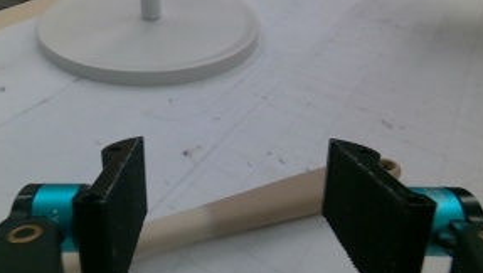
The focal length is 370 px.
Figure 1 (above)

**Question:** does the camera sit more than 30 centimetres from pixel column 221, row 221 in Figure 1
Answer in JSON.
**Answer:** {"result": false}

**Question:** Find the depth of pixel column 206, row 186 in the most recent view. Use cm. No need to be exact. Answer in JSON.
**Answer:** {"result_cm": 21}

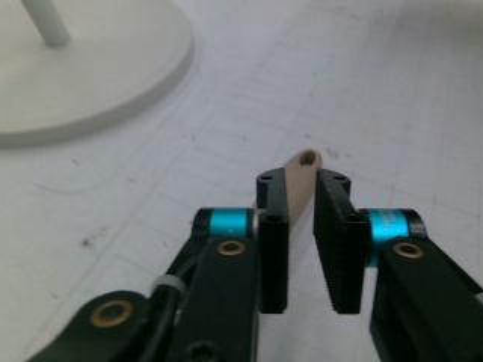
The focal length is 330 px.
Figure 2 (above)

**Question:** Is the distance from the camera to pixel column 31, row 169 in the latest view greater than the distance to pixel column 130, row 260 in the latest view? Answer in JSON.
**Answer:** {"result": true}

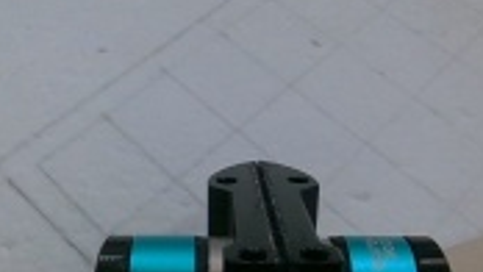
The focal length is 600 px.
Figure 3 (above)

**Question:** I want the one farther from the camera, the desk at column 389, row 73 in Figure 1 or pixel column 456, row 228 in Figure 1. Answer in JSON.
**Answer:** {"result": "desk at column 389, row 73 in Figure 1"}

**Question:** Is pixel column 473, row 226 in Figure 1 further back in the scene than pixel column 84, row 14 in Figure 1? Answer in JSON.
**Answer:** {"result": false}

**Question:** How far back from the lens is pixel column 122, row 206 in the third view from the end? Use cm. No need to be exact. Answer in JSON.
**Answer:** {"result_cm": 8}

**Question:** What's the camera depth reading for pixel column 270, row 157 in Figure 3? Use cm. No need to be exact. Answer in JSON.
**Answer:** {"result_cm": 14}

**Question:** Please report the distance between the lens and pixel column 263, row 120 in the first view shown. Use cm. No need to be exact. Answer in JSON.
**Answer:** {"result_cm": 26}

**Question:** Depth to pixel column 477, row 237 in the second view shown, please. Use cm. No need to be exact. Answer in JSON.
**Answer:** {"result_cm": 16}

